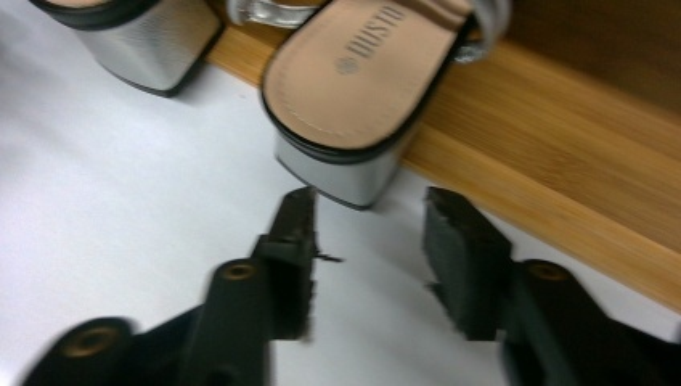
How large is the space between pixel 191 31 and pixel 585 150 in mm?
189

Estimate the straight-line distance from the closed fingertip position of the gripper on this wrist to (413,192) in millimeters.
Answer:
57

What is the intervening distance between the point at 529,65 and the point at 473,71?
2.8 centimetres

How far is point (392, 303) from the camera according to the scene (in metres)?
0.152

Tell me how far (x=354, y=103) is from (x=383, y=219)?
6.7cm

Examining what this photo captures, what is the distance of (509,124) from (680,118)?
78mm

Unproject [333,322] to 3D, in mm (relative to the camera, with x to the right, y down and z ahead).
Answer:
(-3, 56, 152)

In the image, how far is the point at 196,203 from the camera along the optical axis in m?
0.168

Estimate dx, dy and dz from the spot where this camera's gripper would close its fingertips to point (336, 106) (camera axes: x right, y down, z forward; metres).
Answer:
(-0.010, -0.033, -0.004)

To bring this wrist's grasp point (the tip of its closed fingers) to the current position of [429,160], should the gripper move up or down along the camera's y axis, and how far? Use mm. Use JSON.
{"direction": "up", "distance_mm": 21}

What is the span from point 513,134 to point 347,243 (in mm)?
93

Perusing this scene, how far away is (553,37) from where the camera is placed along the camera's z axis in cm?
17.5

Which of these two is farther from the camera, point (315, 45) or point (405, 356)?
point (405, 356)

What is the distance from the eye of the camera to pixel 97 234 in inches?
6.61

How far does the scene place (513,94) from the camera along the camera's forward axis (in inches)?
6.66

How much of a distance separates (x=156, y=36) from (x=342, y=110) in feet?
0.305

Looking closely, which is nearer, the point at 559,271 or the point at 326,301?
the point at 559,271

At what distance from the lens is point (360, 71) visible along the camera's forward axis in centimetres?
11.2

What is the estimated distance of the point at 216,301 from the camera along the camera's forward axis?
2.38 inches

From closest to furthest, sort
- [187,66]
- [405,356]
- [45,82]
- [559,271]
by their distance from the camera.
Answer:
[559,271], [405,356], [187,66], [45,82]

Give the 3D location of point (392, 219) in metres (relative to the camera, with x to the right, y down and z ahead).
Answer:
(0.024, 0.012, 0.160)

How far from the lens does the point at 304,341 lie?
5.92 inches

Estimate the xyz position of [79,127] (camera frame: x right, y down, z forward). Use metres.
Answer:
(-0.137, -0.034, 0.182)

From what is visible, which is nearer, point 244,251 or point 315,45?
point 315,45

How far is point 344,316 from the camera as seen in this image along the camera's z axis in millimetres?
152

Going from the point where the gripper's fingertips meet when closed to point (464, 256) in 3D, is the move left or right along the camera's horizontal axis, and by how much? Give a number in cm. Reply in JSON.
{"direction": "right", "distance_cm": 1.8}

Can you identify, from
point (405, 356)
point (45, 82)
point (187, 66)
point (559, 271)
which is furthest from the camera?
point (45, 82)
